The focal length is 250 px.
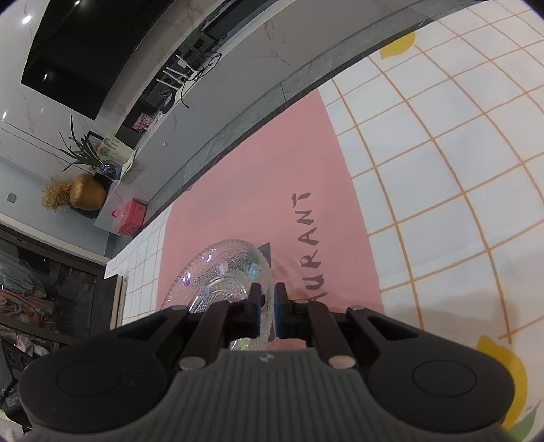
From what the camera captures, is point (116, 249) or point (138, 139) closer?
point (138, 139)

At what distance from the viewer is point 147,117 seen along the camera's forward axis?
4.685ft

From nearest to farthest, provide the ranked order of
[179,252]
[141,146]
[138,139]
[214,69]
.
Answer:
[179,252], [214,69], [141,146], [138,139]

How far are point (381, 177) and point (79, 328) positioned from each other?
332.3 cm

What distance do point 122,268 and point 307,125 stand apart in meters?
0.475

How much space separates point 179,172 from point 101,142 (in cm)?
70.5

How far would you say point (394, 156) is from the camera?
0.514ft

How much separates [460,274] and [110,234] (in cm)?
266.9

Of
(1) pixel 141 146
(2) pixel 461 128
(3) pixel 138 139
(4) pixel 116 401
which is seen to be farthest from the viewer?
(3) pixel 138 139

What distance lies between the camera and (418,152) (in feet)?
0.474

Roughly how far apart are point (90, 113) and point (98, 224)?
3.668ft

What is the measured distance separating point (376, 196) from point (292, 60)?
3.714 feet

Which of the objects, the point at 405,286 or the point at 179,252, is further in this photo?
the point at 179,252

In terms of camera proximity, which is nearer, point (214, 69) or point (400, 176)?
point (400, 176)

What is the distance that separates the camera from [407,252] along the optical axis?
0.432 feet

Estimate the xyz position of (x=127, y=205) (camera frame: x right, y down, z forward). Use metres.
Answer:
(-1.045, -0.178, 1.685)

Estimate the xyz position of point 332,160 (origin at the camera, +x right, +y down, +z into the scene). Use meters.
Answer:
(0.051, -0.055, 0.195)

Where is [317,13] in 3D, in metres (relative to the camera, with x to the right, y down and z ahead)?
(0.213, -0.925, 0.782)

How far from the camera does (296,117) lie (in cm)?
24.8

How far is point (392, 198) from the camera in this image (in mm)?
149

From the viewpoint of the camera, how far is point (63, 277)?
2.313 meters

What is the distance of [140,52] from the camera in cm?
102.9

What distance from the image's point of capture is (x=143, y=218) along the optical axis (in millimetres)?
1734
